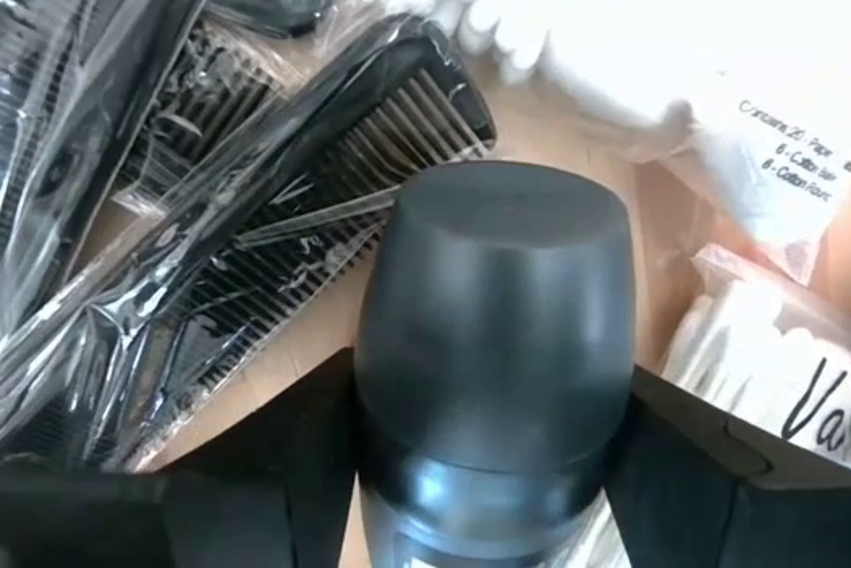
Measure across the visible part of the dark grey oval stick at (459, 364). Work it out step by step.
Real span ≈ 4.1 cm
Endpoints: (355, 364), (631, 364)
Span in pixels = 631 − 355 = 276 px
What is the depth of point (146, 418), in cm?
10.2
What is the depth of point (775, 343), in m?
0.10
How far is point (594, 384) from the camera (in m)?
0.07
